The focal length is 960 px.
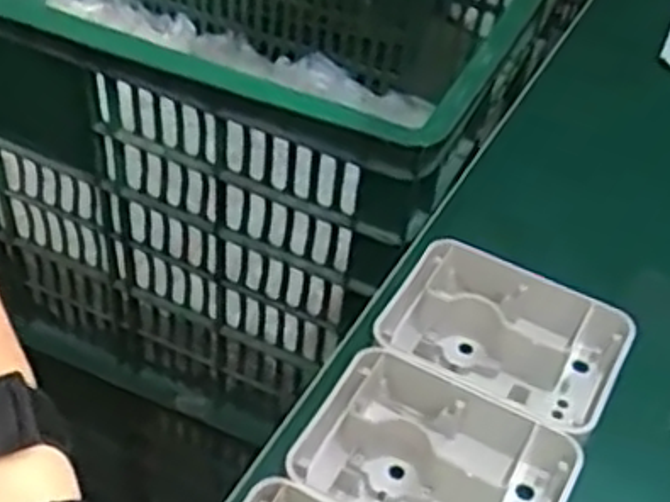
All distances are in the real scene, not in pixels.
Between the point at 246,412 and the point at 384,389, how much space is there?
15.11 inches

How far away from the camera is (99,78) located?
2.284ft

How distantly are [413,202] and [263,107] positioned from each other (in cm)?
11.8

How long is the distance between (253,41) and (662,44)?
0.519 metres

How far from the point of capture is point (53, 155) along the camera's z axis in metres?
0.781

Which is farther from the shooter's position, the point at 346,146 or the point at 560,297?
the point at 346,146

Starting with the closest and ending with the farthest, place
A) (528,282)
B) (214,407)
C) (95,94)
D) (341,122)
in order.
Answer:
(528,282), (341,122), (95,94), (214,407)

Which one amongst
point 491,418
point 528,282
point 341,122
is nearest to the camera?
point 491,418

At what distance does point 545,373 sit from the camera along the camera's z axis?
53.7 centimetres

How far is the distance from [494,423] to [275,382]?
37.9cm

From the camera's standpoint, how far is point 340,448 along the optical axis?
512 mm

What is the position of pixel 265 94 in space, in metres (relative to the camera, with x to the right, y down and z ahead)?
(-0.045, -0.101, 0.620)

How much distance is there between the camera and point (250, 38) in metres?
1.119

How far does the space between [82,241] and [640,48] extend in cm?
49.5

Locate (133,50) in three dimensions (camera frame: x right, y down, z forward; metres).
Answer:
(-0.134, -0.134, 0.637)

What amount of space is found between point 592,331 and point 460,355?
0.246 feet

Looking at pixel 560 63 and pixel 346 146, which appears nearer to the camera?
pixel 346 146

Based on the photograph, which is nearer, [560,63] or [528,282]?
[528,282]

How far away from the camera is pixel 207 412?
90.1 centimetres

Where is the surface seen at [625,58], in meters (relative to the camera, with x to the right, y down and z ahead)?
(0.225, -0.150, 0.757)

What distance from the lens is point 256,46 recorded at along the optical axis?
1121 millimetres

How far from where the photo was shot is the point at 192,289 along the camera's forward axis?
821mm

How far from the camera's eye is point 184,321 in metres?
0.845
